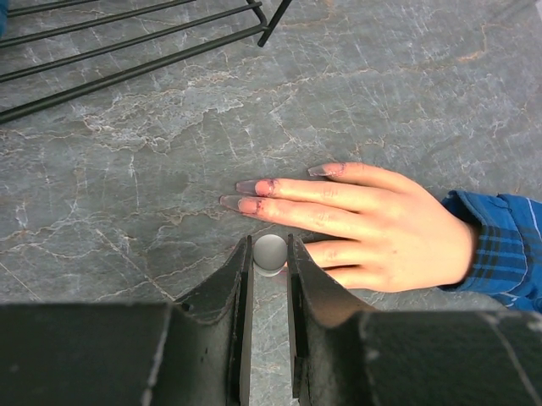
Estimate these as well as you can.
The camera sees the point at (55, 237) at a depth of 15.8 cm.
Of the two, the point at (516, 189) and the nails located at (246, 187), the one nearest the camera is the nails located at (246, 187).
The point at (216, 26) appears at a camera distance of 23.2 cm.
